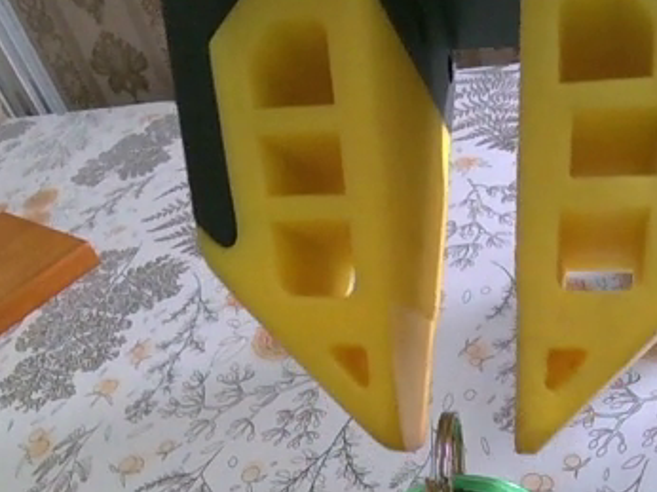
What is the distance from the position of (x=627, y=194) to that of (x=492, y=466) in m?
0.254

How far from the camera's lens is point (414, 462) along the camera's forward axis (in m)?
0.326

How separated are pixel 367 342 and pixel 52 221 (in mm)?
576

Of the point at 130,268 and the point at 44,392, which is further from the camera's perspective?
the point at 130,268

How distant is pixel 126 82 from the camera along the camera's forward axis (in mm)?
860

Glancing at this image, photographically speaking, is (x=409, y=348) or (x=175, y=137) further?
(x=175, y=137)

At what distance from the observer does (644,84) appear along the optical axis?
0.080m

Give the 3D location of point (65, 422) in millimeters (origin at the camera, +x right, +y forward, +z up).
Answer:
(-142, 419, -97)

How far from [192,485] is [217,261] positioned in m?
0.282

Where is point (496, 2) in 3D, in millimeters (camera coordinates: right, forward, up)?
(29, 128, 41)

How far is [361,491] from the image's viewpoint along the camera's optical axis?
322mm

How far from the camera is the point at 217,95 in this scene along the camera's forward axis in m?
0.097

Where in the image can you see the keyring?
(443, 477)

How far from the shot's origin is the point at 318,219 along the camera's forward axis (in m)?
0.095

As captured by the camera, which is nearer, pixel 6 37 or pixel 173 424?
pixel 173 424

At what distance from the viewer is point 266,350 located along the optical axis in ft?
1.382

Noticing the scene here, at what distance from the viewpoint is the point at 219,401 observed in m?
0.398

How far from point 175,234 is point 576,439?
0.341 metres
